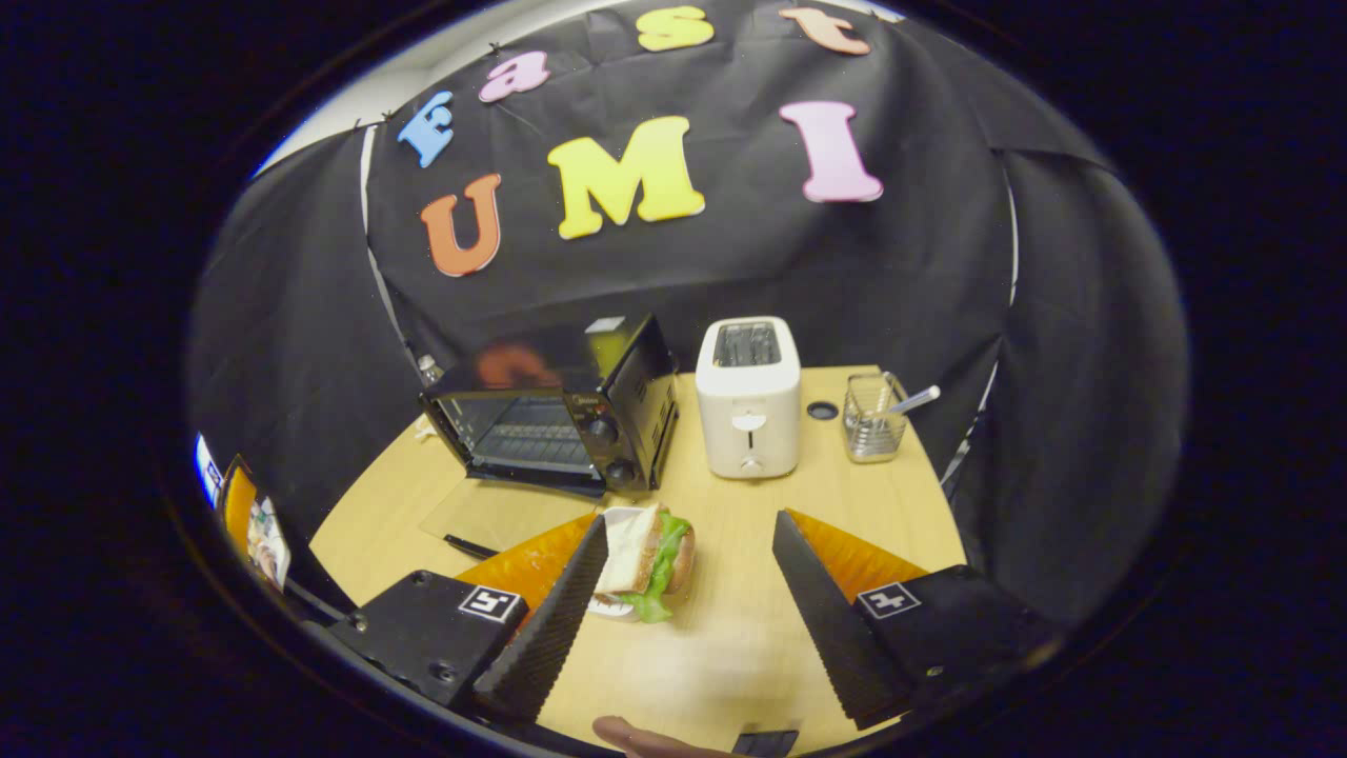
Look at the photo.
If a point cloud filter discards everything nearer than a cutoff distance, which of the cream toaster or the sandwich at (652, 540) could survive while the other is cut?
the cream toaster
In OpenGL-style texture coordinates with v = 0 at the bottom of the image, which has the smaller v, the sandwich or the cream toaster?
the sandwich
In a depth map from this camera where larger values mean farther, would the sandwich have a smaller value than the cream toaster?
yes
